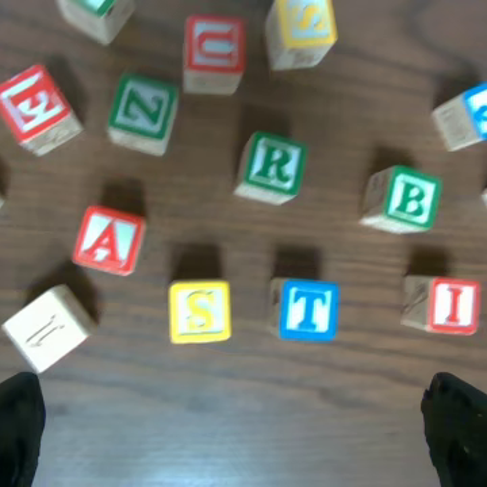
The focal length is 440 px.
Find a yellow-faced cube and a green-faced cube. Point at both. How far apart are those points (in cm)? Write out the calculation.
Yellow-faced cube: at (198, 296), depth ≈ 22.4 cm
Green-faced cube: at (403, 191), depth ≈ 24.2 cm
Gap in the image plane ≈ 12.5 cm
Depth gap = 24.2 − 22.4 = 1.8 cm
Straight-line distance = √(gap in the image plane² + depth gap²) = √(12.5² + 1.8²) = 12.6 cm
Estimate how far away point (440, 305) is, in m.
0.24
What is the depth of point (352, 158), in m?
0.27
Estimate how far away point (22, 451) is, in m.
0.09
